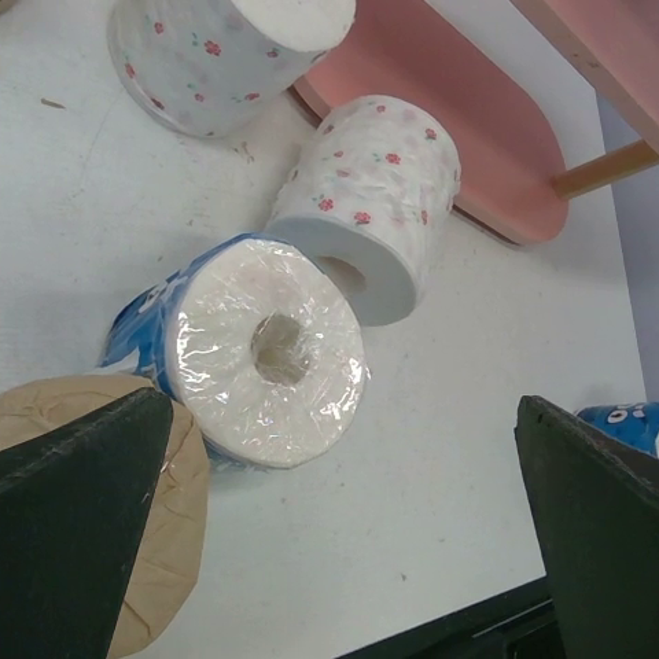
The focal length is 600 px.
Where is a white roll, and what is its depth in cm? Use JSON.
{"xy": [374, 184], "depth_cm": 35.2}
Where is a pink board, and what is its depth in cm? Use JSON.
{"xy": [405, 58], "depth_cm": 51.8}
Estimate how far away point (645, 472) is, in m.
0.09
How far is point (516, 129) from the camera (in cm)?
62.0
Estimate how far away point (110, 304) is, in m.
0.34
